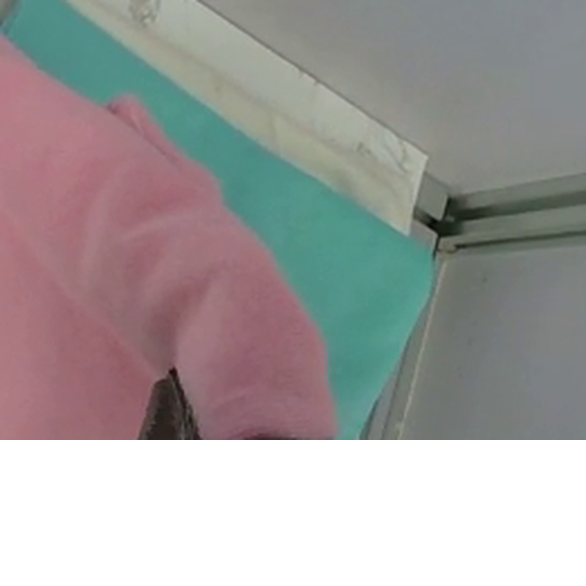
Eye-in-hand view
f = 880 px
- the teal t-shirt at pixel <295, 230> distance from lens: 15.7 inches
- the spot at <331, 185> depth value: 17.1 inches
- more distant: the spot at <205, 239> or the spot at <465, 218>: the spot at <465, 218>
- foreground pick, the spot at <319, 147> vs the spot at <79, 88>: the spot at <79, 88>
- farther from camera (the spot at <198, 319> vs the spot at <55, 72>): the spot at <55, 72>
